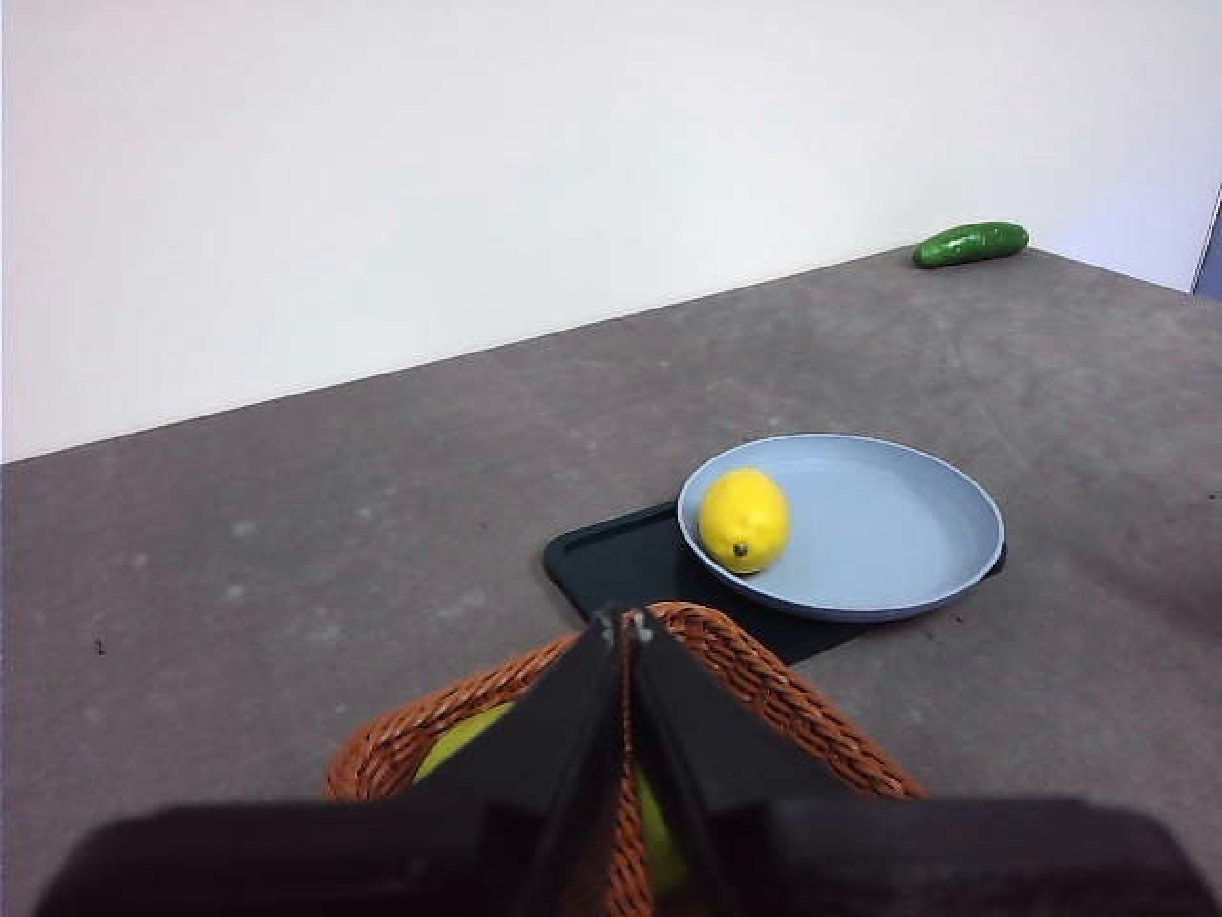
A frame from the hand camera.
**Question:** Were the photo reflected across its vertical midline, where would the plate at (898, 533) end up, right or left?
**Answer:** left

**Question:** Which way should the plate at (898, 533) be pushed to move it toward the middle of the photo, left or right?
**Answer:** left

